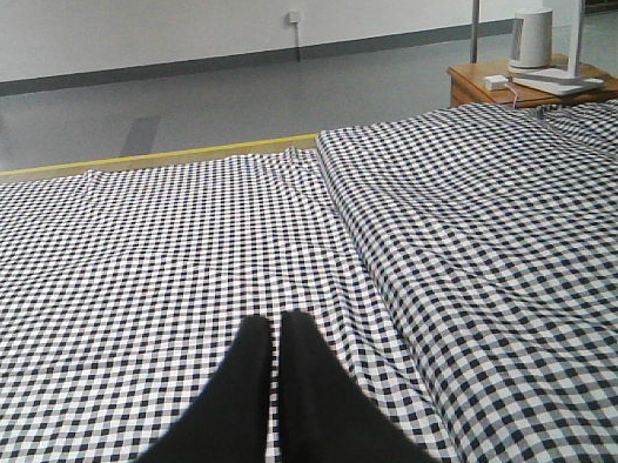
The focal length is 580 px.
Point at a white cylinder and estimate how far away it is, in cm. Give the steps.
Position in the image: (532, 22)
Endpoints: (530, 9), (530, 68)
Size in the image = 68 - 9 = 59 px
Real size ≈ 17.9 cm
Distance = focal length * real size / size in the image = 580 * 17.9 / 59 = 176.0 cm
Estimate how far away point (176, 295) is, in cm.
95.0
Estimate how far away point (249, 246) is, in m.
1.074
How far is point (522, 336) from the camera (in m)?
0.657
